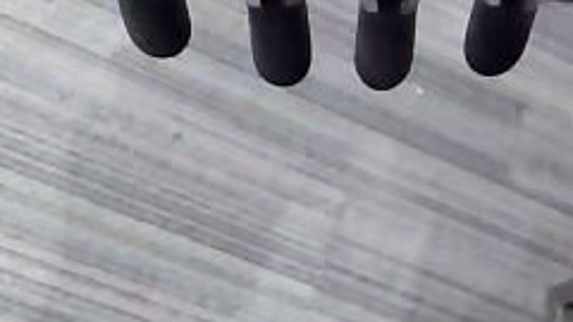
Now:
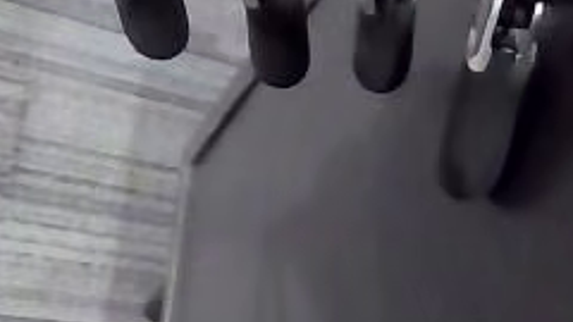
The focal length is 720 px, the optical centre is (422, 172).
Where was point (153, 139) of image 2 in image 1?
[442, 253]
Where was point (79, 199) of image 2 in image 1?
[371, 298]
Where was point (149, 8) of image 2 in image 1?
on the gripper
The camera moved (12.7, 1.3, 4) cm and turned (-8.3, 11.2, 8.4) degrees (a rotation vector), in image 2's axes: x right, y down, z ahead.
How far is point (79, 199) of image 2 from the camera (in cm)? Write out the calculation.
Match in image 1: (371, 298)
Lens distortion: small
Corrected for the turn = (371, 298) rotated by (8.3, -11.2, -8.4) degrees = (240, 211)
Parallax in x = 240 - 79 = 161 px
Pixels from centre = 240 - 422 = -182 px
Depth = (focal length * move right - pixels from centre * move ahead) / parallax = (720 * 12.7 - (-182) * 4) / 161 = (9144 - (-728)) / 161 = 9872 / 161 = 61.3 cm
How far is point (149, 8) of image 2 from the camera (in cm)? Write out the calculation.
Match in image 1: it moves with the camera, so can't triangulate
Depth: about 14.6 cm
